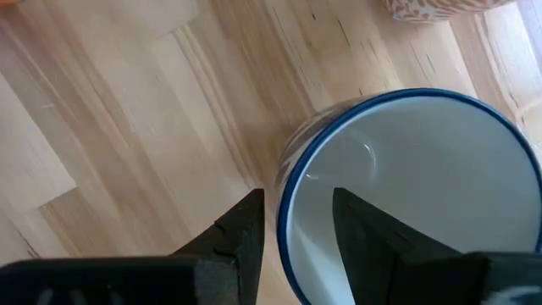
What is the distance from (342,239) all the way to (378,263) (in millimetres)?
26

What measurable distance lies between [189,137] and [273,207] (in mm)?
74

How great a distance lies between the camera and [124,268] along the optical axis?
3.5 centimetres

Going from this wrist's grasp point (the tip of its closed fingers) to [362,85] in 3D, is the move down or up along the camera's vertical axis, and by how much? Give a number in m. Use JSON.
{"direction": "up", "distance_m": 0.063}

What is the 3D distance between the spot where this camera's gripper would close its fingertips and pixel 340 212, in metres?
0.018

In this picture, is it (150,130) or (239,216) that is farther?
(150,130)

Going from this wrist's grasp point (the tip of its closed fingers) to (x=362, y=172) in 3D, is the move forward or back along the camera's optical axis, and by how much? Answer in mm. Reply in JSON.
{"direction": "forward", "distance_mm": 62}

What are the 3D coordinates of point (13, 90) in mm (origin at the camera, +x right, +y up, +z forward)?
(-166, 40, 172)

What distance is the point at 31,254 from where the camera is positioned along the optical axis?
188 mm

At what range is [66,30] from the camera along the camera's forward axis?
0.552 feet

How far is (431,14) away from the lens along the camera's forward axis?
0.531 ft

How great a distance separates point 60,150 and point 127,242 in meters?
0.075

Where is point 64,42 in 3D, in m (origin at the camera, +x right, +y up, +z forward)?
(-0.132, 0.069, 0.169)

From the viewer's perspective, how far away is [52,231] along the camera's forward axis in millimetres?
186

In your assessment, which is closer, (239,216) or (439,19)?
(239,216)

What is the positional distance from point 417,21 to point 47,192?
0.876 feet

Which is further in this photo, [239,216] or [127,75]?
[127,75]

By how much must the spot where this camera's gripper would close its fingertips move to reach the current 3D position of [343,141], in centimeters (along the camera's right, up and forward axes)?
(3.0, 2.6, 5.8)

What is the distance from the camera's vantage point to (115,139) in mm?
179

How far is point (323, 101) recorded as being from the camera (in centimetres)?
18.1

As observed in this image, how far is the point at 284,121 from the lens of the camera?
0.597 ft

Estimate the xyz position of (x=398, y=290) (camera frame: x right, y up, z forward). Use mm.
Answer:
(27, -30, 61)

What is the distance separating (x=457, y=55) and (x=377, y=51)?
5.4cm

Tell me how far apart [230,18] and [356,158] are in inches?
4.61

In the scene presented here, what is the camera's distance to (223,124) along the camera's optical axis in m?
0.180
